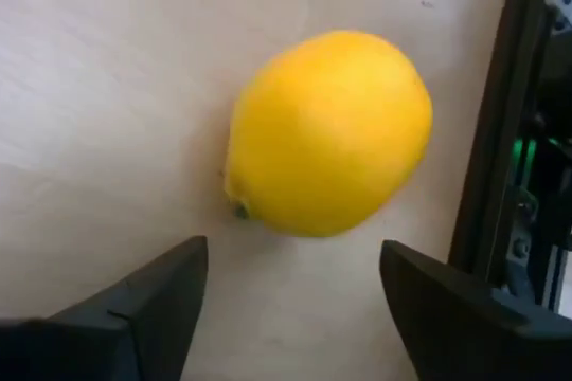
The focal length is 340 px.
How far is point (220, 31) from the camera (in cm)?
12.6
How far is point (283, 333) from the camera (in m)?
0.139
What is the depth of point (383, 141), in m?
0.089
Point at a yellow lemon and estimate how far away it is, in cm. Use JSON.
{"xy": [327, 131], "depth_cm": 8.6}
